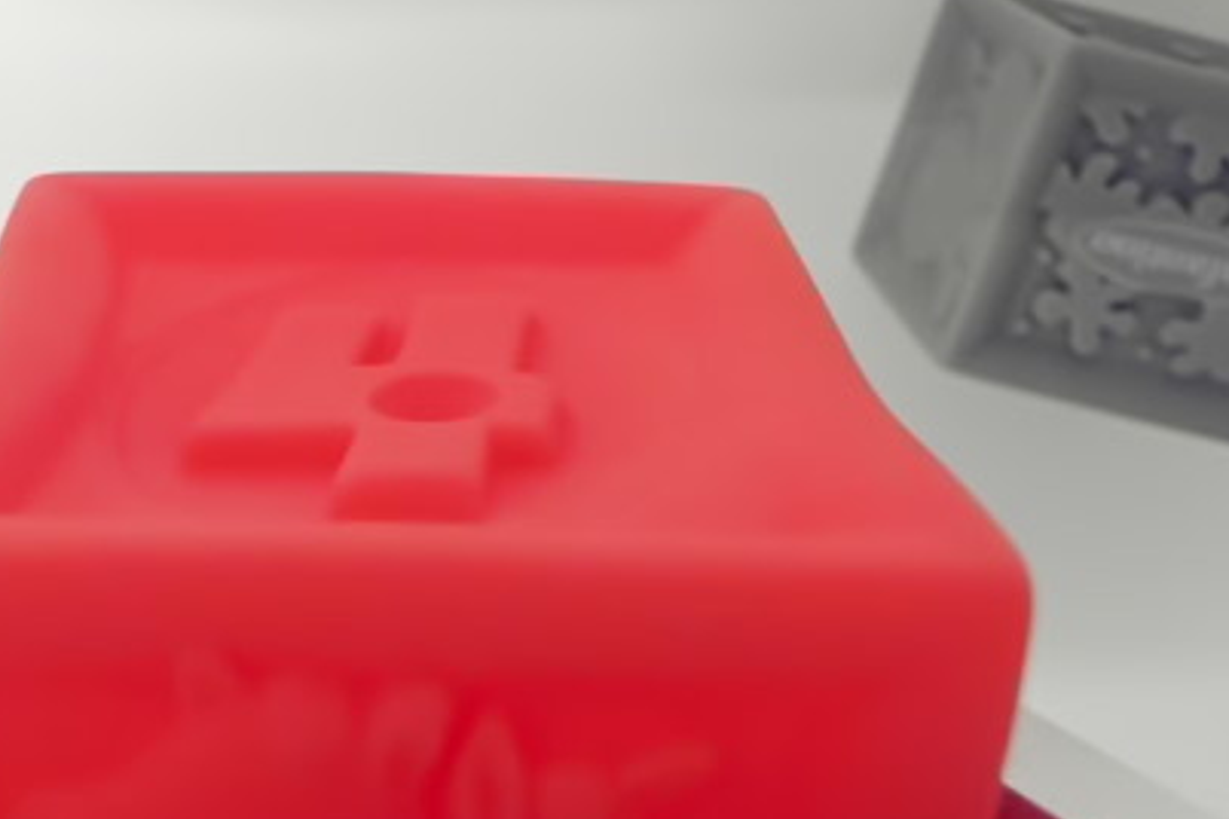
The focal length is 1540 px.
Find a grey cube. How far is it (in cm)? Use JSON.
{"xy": [1123, 209], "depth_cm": 23.5}
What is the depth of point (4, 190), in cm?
29.1
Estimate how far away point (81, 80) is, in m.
0.285
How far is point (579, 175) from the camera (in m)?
0.295
